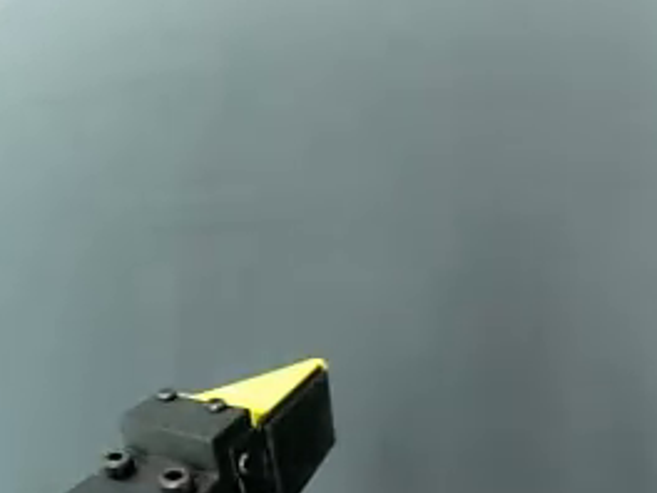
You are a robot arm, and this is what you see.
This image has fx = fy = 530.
Compute the depth of the spot at pixel x=531, y=163 in camera coordinates. Report lengths in inches.
10.2 inches
I want the one farther from the camera, the spot at pixel x=364, y=1 or the spot at pixel x=118, y=399.
the spot at pixel x=364, y=1
What's the camera's distance to the spot at pixel x=638, y=178? Report lengths in inches.
9.4 inches
Report the depth value at the spot at pixel x=138, y=275. Report lengths in inches.
12.1 inches
